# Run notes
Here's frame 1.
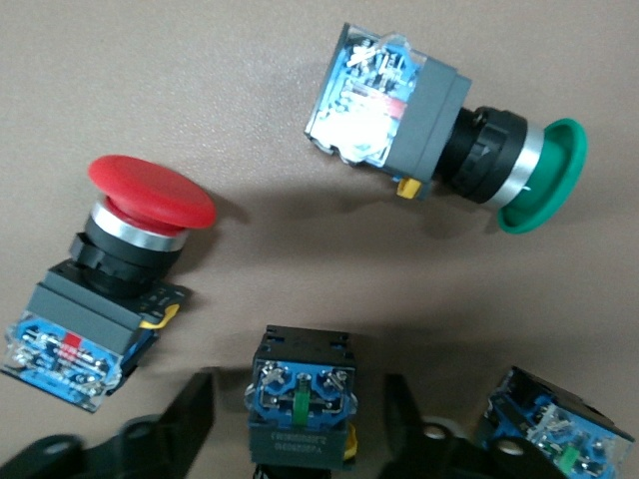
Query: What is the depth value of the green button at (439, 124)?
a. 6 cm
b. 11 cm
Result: b
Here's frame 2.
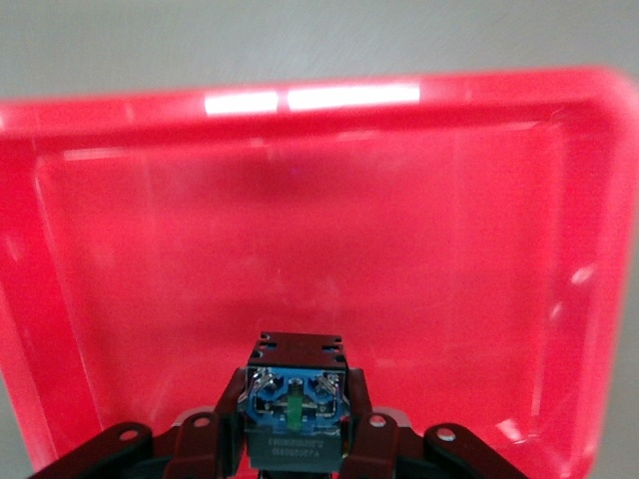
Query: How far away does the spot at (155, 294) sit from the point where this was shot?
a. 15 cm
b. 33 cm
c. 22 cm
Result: c
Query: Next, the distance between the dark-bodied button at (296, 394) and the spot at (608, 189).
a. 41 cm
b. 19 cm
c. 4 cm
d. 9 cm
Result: b
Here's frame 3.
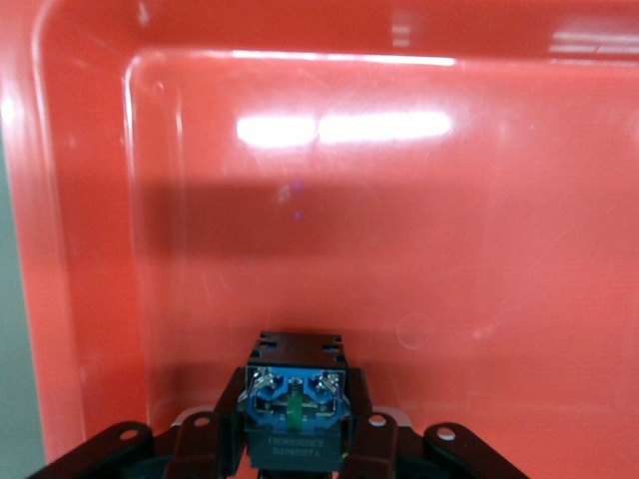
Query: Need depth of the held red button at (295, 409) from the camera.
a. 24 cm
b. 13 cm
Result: b
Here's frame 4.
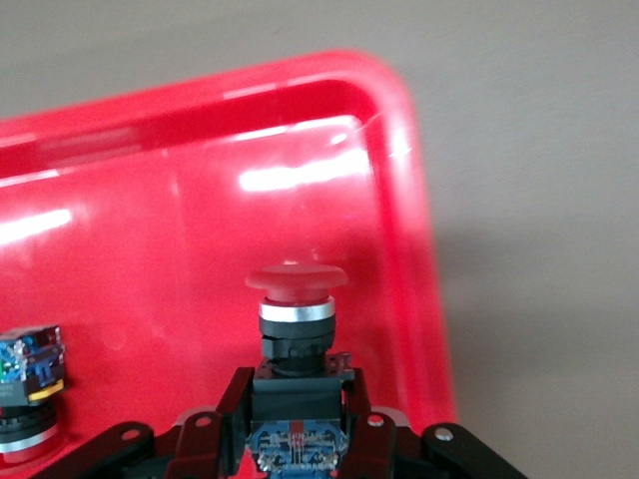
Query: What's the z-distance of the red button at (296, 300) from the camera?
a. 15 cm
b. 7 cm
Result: a
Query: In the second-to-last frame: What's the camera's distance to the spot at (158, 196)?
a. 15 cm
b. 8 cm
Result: a
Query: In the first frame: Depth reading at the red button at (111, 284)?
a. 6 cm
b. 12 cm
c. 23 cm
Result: b
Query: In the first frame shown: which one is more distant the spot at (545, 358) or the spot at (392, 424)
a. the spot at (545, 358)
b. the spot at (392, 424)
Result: a
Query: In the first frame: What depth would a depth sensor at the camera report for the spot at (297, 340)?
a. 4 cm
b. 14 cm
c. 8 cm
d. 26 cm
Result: b
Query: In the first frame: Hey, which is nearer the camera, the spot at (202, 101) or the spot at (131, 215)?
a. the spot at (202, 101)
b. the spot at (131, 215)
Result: b
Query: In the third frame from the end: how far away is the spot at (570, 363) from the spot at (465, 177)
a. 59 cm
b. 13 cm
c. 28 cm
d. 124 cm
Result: b
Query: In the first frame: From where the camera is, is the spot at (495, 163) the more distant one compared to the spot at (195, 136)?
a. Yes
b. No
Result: b
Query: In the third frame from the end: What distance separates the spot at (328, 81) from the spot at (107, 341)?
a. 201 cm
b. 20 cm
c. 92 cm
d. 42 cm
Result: b
